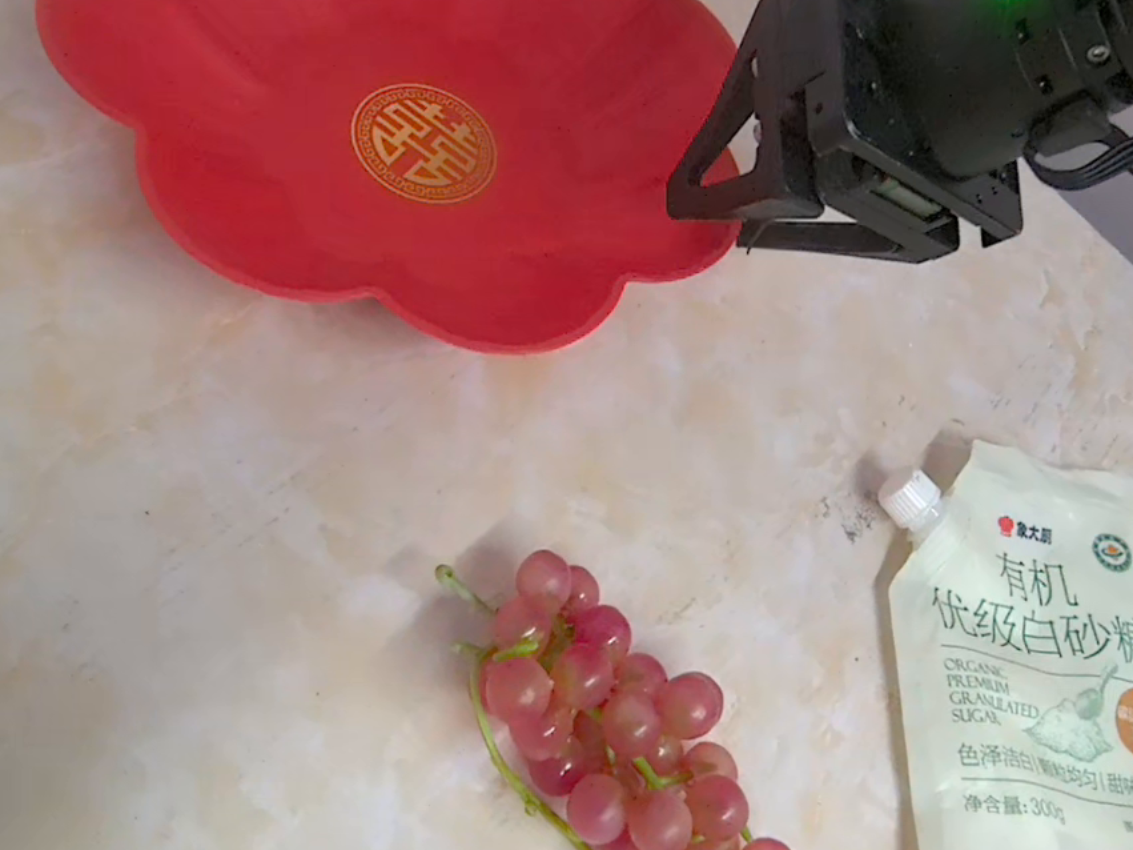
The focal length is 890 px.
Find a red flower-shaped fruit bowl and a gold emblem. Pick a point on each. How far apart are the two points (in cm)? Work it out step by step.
Red flower-shaped fruit bowl: at (392, 48), depth ~ 38.8 cm
Gold emblem: at (418, 131), depth ~ 37.4 cm
Difference across the image ~ 4.2 cm
Depth difference = 38.8 - 37.4 = 1.4 cm
Total distance = sqrt(difference across the image**2 + depth difference**2) = sqrt(4.2**2 + 1.4**2) = 4.4 cm
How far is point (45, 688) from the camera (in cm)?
25.0
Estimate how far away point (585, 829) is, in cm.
25.8
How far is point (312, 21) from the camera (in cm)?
37.3
